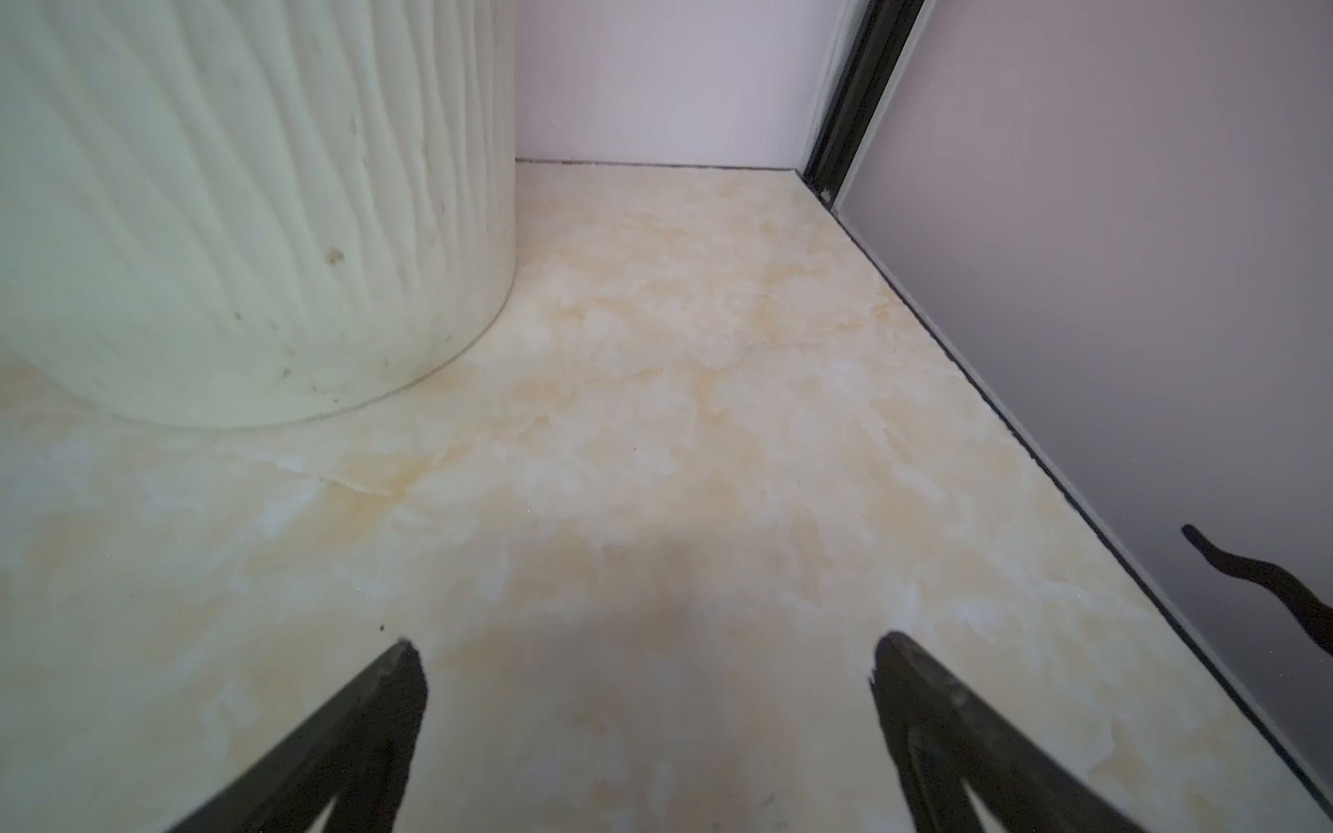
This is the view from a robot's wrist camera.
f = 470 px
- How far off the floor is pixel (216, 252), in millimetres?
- 84mm
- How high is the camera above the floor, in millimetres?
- 178mm
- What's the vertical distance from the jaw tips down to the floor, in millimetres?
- 74mm
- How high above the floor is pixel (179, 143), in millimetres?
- 114mm
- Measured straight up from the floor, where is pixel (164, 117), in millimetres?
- 120mm
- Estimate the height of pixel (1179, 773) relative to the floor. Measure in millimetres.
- 0mm
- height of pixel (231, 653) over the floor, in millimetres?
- 0mm
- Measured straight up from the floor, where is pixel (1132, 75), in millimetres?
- 132mm
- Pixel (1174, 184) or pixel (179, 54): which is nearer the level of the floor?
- pixel (1174, 184)
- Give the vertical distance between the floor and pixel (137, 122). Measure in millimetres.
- 119mm
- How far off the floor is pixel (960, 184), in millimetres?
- 47mm
